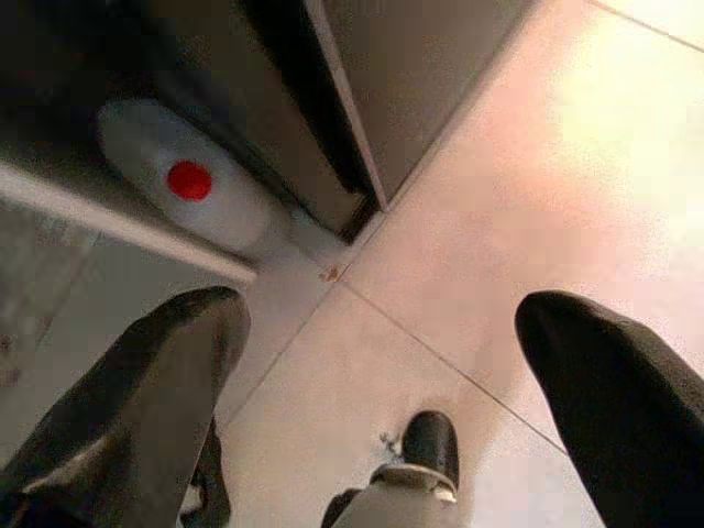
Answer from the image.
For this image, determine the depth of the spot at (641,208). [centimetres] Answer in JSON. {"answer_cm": 59.5}
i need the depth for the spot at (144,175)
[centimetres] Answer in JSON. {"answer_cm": 48.5}
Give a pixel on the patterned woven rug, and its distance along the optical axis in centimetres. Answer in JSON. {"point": null, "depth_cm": null}
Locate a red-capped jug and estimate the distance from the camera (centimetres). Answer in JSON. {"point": [198, 194], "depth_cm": 47.2}
